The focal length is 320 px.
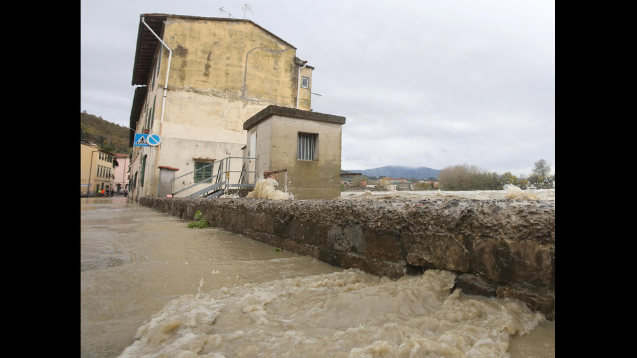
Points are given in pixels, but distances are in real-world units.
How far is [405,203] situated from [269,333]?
1.57 meters

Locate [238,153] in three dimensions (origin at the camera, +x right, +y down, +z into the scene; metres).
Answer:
(-4.28, -1.35, 16.97)

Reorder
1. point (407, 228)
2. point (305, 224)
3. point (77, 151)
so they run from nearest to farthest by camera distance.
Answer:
point (77, 151) → point (407, 228) → point (305, 224)

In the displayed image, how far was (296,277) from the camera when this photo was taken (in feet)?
9.07

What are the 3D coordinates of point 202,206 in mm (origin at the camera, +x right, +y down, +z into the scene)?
(-2556, 602, 7012)

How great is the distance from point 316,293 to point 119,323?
1.24m

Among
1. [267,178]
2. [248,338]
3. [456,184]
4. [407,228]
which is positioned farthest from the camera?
[456,184]

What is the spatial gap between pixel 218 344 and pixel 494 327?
1.42m

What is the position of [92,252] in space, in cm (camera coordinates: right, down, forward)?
(-269, 88, 379)

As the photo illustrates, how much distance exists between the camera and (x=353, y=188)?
10.4 metres

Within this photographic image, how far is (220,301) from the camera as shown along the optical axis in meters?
2.17

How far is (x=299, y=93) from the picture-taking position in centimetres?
1859

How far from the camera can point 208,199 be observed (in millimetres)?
6875

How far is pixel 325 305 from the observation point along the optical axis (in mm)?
2084

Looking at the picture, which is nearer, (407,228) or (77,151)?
(77,151)

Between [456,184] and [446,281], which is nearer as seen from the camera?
[446,281]

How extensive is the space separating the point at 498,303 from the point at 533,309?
0.17m

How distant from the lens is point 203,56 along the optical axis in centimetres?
1628

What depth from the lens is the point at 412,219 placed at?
2.43 meters

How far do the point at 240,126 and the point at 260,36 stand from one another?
515 cm

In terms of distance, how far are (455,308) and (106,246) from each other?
4.33 meters

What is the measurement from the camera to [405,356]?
1.45 meters

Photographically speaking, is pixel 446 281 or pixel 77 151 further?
pixel 446 281
